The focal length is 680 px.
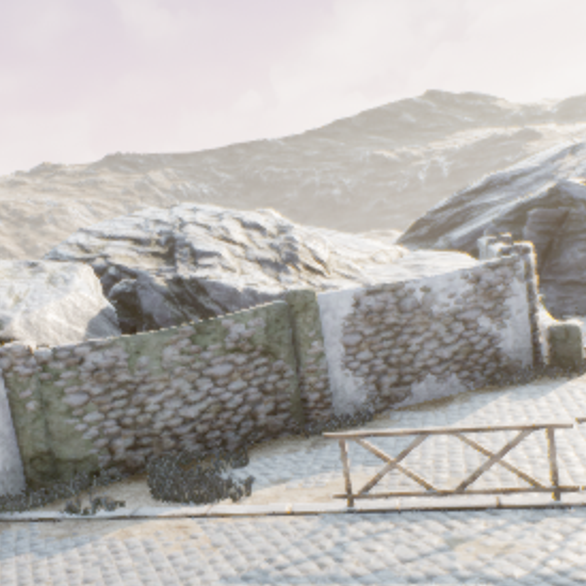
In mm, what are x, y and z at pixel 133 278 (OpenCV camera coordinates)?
(-5116, -406, 21125)

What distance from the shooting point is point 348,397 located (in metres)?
16.1

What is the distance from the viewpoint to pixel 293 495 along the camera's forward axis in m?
11.7

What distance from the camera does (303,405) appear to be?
1556cm

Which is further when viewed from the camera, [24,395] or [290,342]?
[290,342]

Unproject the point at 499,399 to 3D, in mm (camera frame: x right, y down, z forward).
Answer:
(4522, 2508, 16206)

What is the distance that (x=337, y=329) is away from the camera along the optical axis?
52.3 feet

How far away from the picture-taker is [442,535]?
9605 mm

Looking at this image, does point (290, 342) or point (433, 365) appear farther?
point (433, 365)

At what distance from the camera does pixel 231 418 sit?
1493 cm

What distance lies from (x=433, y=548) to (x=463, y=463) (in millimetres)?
3296

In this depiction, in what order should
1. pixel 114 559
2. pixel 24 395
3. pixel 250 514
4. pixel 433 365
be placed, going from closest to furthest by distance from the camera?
pixel 114 559
pixel 250 514
pixel 24 395
pixel 433 365

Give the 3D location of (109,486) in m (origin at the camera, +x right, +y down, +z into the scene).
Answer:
(-3.81, 4.04, 13.37)

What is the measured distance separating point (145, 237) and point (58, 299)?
8672mm

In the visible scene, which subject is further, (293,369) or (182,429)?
(293,369)

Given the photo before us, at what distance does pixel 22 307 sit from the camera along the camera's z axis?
613 inches

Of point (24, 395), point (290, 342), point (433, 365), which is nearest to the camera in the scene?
point (24, 395)

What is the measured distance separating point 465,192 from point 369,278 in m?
15.9

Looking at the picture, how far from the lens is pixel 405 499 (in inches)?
428

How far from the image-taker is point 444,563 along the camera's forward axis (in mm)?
8810

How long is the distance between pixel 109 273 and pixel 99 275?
35 cm

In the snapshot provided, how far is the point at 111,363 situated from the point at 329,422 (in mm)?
5181

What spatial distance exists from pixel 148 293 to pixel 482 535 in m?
10.9
